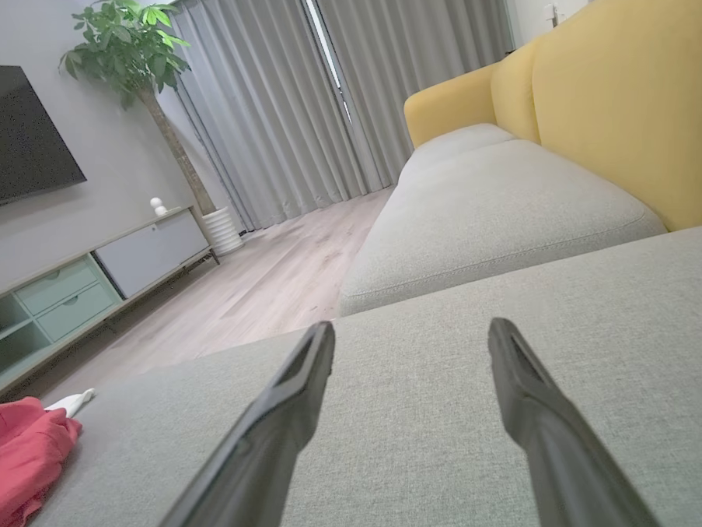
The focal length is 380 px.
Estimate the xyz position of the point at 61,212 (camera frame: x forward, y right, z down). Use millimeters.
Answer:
(2612, -1773, -307)

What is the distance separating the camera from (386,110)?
358.9cm

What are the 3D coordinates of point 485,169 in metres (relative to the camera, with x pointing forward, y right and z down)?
(1.037, 0.368, -0.259)

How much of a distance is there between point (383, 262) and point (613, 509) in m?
0.66

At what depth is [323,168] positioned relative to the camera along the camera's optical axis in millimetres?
3912

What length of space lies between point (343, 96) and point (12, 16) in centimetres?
225.8

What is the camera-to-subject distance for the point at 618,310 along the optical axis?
0.922 feet

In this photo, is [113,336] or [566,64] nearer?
[566,64]

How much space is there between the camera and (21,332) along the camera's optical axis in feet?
6.51

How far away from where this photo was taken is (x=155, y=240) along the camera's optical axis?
8.954 feet

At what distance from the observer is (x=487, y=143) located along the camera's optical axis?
5.304ft

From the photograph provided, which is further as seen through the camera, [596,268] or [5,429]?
[5,429]

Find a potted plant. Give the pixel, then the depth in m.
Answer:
(132, 52), 3.007 m

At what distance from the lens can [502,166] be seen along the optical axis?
1013 mm

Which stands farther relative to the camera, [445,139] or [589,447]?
[445,139]

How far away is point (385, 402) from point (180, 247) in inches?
114.69

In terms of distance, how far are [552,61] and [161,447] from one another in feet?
4.22

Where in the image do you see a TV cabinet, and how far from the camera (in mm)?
[54,301], 2051 mm

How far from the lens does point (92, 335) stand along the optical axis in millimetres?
2577
